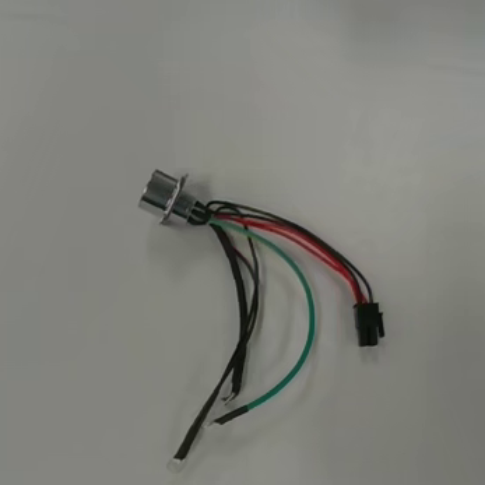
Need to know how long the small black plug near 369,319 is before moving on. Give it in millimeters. 26mm
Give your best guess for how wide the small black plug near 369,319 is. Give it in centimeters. 1.6cm
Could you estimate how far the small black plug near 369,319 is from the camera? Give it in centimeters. 32.6cm
